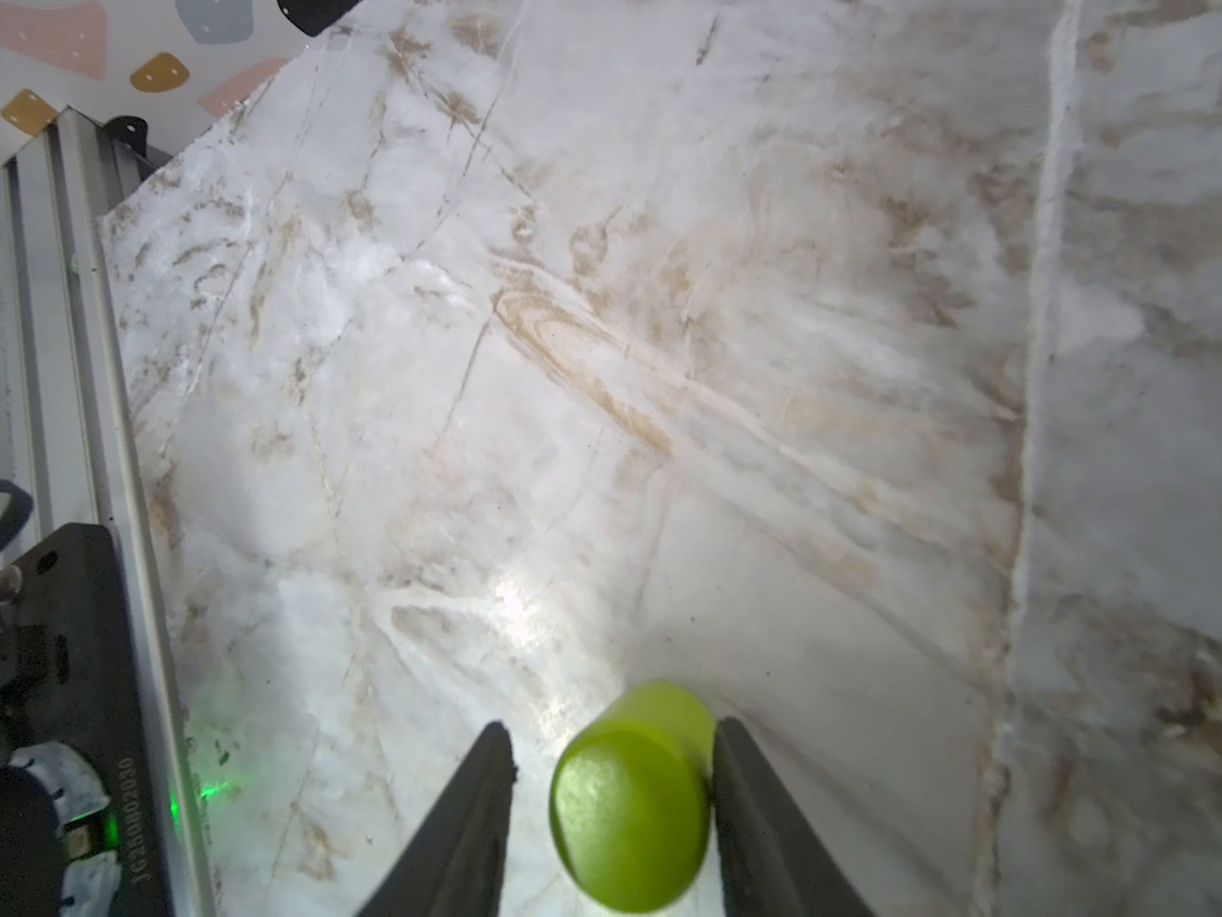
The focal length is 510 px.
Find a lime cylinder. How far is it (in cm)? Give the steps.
Location: (632, 778)
Opposite edges: (551, 792), (709, 800)
Span in the image = sqrt((709 - 551)^2 + (800 - 792)^2) = 158 px
Real span: about 2.9 cm
Depth = focal length * real span / span in the image = 510 * 2.9 / 158 = 9.4 cm
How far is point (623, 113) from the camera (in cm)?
17.0
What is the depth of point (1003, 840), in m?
0.106
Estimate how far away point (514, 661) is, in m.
0.142
